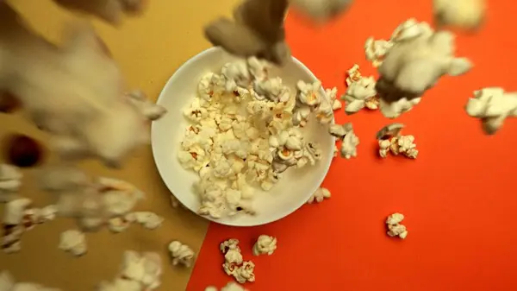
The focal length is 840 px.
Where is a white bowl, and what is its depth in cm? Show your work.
Pixel: (177, 125)
Opposite edges: (158, 98), (312, 192)
Size in the image = sqrt((312 - 158)^2 + (192 - 98)^2) = 180 px
Physical size: about 17.5 cm
Distance from the camera = focal length * physical size / size in the image = 840 * 17.5 / 180 = 81.7 cm
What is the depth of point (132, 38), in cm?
85.2
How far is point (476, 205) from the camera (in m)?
0.87
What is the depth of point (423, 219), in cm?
86.8
